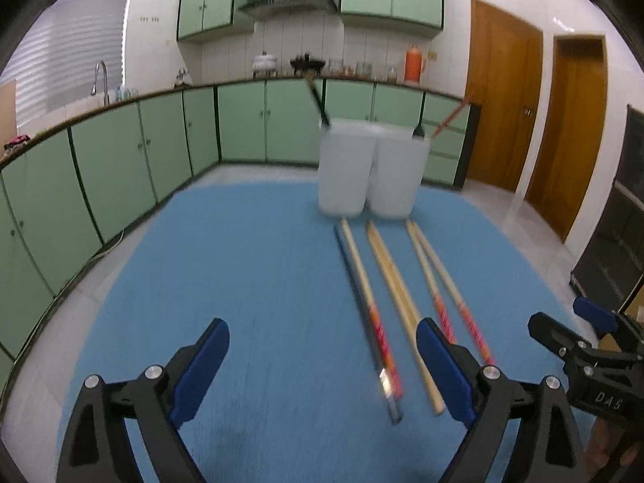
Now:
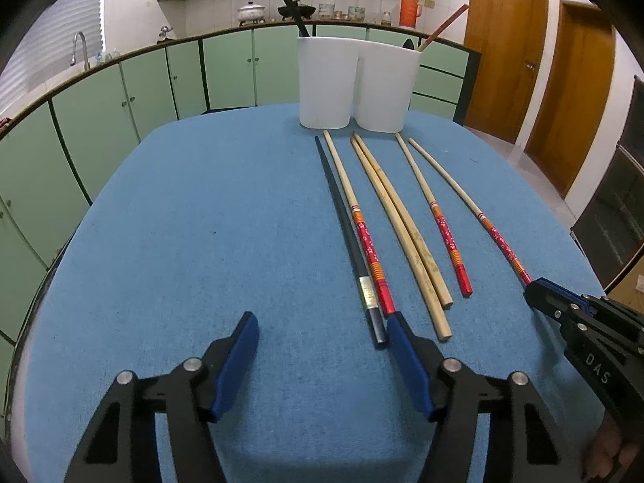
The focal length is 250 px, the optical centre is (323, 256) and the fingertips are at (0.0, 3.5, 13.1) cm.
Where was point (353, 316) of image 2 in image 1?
[372, 400]
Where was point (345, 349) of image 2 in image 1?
[364, 426]
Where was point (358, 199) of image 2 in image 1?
[374, 296]
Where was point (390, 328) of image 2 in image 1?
[403, 407]
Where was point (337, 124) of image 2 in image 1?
[353, 211]
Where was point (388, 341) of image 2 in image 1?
[402, 417]
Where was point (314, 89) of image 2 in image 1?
[335, 180]
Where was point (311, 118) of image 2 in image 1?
[330, 205]
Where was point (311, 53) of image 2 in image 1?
[333, 146]
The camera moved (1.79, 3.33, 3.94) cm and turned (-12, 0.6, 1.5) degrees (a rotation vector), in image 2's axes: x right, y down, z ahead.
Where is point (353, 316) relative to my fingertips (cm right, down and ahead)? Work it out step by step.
Match in image 1: (372, 400)
Lens distortion: too large to triangulate
Depth by eye ~ 12.9 cm
Right of the camera = (x - centre x) * depth / focal length = (353 - 323) * 12.9 / 250 = 1.5 cm
Down from the camera = (y - centre y) * depth / focal length = (316 - 256) * 12.9 / 250 = 3.1 cm
Offset = (right, down, depth) - fingertips = (1.5, 3.1, 12.9) - (0.0, 3.5, 13.1) = (1.5, -0.4, -0.2) cm
Between the fingers? yes
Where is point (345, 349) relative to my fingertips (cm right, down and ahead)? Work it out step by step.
Match in image 1: (364, 426)
Lens distortion: too large to triangulate
Depth by eye ~ 11.7 cm
Right of the camera ~ 1.1 cm
Down from the camera ~ 4.6 cm
Offset = (right, down, depth) - fingertips = (1.1, 4.6, 11.7) - (0.0, 3.5, 13.1) = (1.1, 1.1, -1.4) cm
Between the fingers? yes
